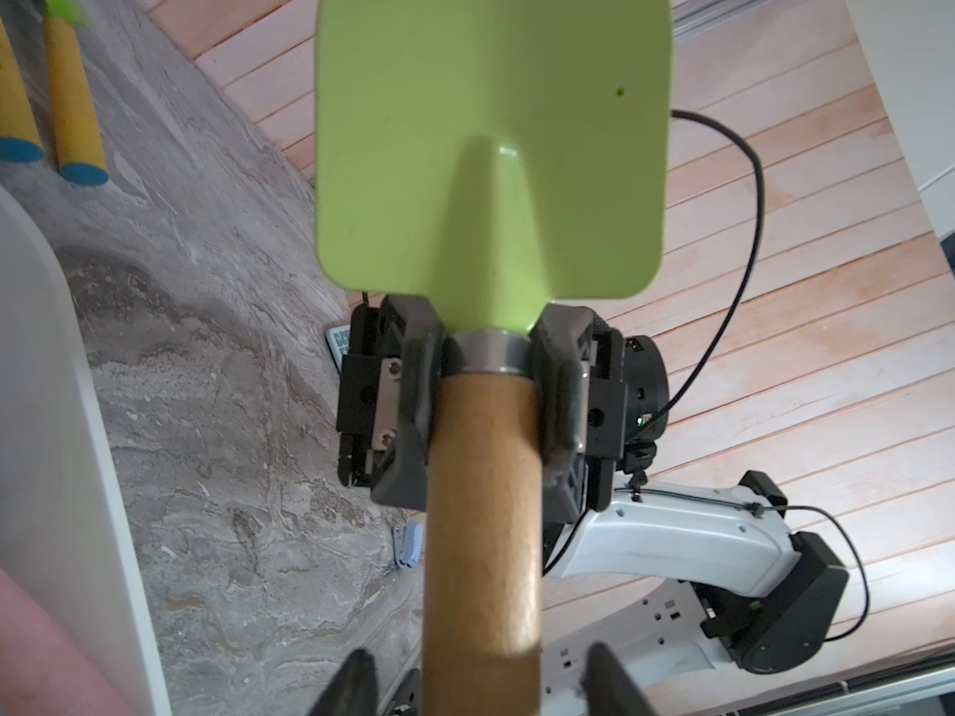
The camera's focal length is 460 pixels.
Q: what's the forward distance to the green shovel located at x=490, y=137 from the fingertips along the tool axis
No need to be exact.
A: Approximately 3 centimeters.
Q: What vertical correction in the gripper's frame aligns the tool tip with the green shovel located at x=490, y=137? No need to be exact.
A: 9 centimeters up.
